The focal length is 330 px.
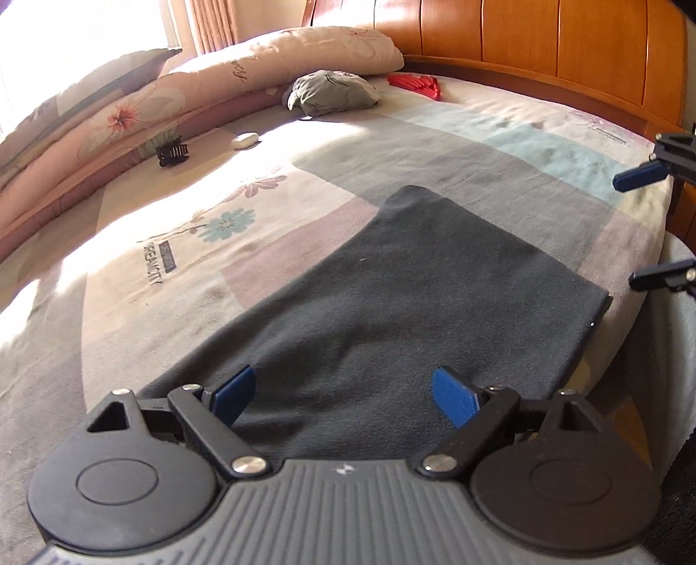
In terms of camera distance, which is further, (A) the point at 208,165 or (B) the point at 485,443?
(A) the point at 208,165

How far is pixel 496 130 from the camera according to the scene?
1.564 feet

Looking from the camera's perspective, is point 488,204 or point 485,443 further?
point 488,204

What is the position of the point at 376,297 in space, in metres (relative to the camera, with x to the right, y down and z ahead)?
(0.021, 0.002, 0.217)

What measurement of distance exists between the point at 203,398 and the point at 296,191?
340 mm

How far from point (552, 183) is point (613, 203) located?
0.091m

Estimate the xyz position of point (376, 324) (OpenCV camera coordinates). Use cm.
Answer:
(1.9, 1.9, 20.1)

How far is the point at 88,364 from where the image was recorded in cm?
23.5

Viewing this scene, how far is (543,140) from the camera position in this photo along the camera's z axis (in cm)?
43.3

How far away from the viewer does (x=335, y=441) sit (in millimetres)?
153

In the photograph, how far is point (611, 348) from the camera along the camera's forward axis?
0.190 metres

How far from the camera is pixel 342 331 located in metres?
0.198

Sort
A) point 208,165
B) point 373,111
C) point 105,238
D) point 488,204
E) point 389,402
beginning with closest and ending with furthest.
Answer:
point 389,402 → point 488,204 → point 105,238 → point 208,165 → point 373,111

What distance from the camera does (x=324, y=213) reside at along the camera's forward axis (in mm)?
346

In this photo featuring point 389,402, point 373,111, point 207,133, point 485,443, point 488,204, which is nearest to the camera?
point 485,443

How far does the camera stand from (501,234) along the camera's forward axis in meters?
0.246

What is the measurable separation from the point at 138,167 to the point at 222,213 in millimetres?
494

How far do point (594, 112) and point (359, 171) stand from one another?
0.715 m

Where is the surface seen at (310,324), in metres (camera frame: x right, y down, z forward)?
(-0.021, 0.019, 0.202)

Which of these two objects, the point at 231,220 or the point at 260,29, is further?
the point at 260,29

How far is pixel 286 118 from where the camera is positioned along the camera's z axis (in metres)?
0.659

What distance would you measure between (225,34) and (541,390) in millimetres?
2637

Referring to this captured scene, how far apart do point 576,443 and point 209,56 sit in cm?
105.3
